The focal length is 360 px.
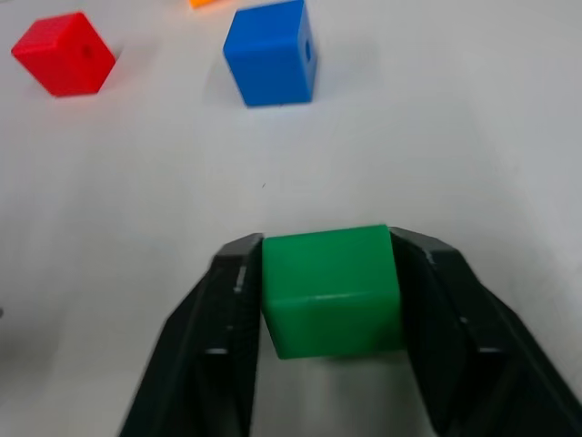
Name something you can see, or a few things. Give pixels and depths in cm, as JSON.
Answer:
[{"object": "green block", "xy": [332, 289], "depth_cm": 7.6}]

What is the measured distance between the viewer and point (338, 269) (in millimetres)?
79

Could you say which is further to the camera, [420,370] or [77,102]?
[77,102]

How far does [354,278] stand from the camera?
0.08 meters

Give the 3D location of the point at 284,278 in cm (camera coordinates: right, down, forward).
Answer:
(-0.1, 1.4, 8.0)

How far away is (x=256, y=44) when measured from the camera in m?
0.14

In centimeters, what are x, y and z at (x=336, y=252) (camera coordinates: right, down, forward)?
(1.0, 0.8, 8.2)

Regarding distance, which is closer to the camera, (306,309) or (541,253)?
(306,309)

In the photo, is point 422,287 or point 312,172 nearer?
point 422,287

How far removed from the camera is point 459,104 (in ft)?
0.44

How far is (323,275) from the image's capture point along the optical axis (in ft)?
0.26

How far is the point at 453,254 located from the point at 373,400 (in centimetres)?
4.2

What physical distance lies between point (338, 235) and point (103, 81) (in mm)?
177

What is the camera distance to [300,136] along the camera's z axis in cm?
14.4

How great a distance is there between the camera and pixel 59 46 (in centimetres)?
17.0

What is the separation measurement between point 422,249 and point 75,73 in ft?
0.63

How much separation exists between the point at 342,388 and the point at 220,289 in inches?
1.79

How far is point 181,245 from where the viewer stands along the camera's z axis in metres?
0.13
